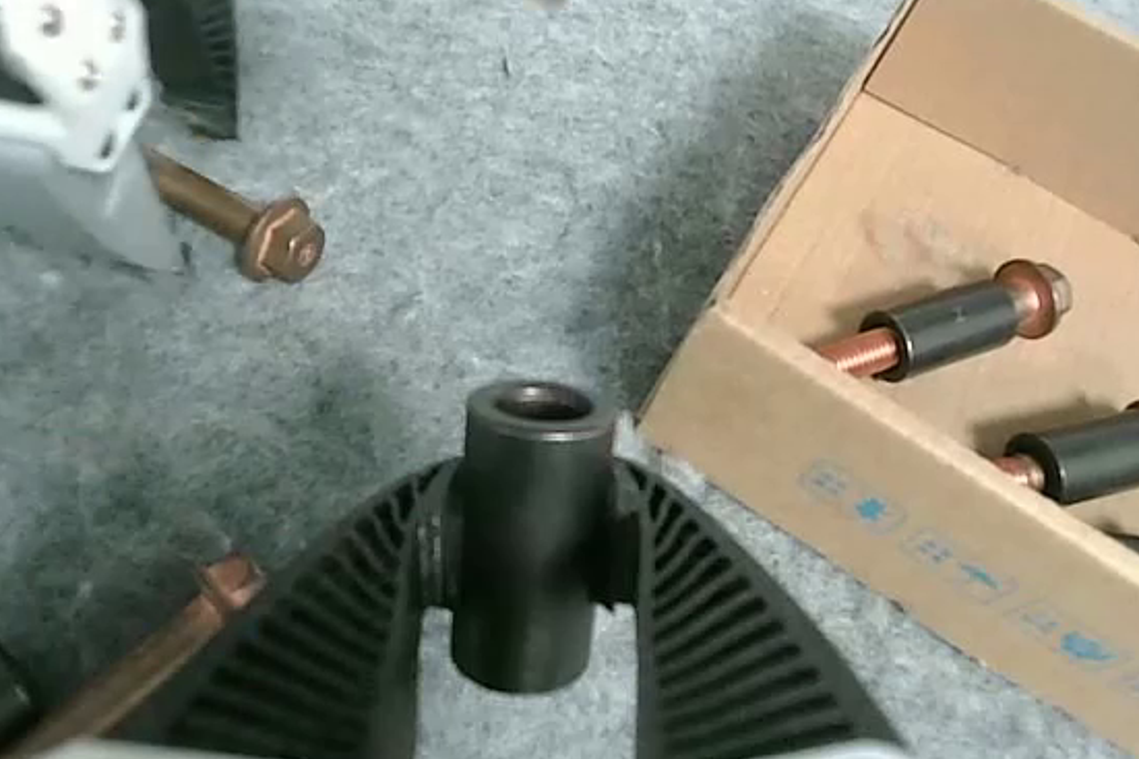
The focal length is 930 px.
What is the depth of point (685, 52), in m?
0.275
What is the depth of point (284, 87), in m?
0.235
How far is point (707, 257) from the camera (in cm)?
23.3
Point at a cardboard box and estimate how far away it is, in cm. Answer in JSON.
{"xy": [1003, 131], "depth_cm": 26.9}
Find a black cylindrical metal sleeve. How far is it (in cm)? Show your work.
Position in the image: (972, 319)
Edges: (932, 296), (953, 360)
Size in pixels = sqrt((953 - 932)^2 + (360 - 296)^2) = 67 px
True size: about 1.6 cm
Depth = focal length * true size / size in pixels = 930 * 1.6 / 67 = 22.2 cm
